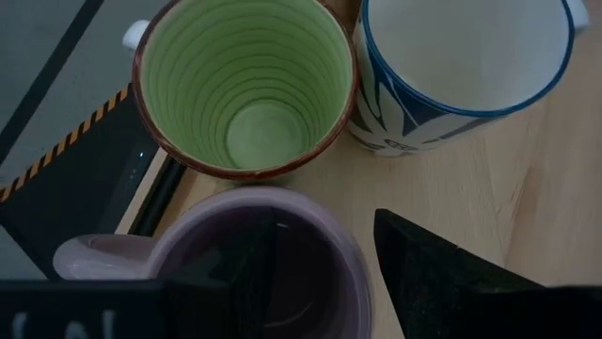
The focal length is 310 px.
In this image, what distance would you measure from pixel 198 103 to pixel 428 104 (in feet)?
0.367

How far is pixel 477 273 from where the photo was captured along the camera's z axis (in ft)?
0.204

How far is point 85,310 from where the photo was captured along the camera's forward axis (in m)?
0.034

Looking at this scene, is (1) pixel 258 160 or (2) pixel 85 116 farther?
(2) pixel 85 116

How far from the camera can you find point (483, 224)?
0.698ft

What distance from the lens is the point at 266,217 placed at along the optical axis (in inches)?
3.84

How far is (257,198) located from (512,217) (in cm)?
37.3

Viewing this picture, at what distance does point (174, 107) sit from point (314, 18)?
0.240 feet

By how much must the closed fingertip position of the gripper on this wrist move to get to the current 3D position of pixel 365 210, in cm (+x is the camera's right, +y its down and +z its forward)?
(3.3, 0.7, 10.0)

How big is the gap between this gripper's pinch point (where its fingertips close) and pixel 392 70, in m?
0.063

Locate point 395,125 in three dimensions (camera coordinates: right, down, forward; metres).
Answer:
(0.044, -0.022, 0.146)

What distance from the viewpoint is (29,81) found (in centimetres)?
122.6

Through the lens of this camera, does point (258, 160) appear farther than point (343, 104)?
Yes

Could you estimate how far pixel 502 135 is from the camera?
0.383 meters

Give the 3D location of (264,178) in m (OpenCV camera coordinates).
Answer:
(-0.014, 0.002, 0.113)

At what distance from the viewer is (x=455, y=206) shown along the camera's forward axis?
0.702ft

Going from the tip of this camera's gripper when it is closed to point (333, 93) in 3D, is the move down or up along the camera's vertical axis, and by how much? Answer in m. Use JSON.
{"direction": "up", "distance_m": 0.055}

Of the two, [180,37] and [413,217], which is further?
[413,217]

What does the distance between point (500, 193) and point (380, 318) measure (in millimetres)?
263

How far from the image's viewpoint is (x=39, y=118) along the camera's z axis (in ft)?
3.936

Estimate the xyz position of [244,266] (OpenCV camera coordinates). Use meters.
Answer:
(-0.013, 0.020, 0.065)

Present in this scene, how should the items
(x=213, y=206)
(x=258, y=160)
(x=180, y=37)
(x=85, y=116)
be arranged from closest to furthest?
(x=213, y=206) < (x=180, y=37) < (x=258, y=160) < (x=85, y=116)

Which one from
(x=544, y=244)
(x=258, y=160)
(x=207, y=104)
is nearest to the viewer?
(x=207, y=104)

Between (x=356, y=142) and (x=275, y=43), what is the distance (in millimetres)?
97

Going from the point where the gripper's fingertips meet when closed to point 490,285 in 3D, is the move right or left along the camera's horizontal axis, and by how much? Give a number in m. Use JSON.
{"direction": "right", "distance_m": 0.025}

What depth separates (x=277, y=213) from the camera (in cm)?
11.1

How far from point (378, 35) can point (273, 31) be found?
5.1 cm
